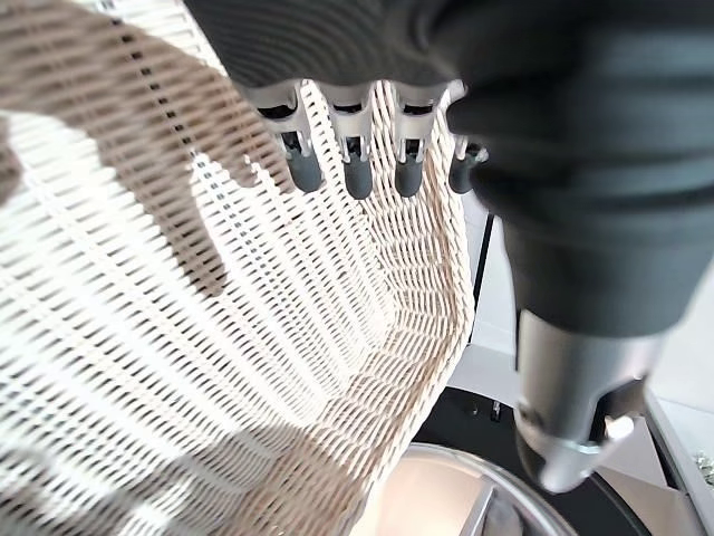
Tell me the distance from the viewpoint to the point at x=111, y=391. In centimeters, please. 17
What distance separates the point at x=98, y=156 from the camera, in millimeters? 144
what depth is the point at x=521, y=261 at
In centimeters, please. 6
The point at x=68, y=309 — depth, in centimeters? 15
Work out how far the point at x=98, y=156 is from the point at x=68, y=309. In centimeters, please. 6
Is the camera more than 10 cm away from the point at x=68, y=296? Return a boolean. true
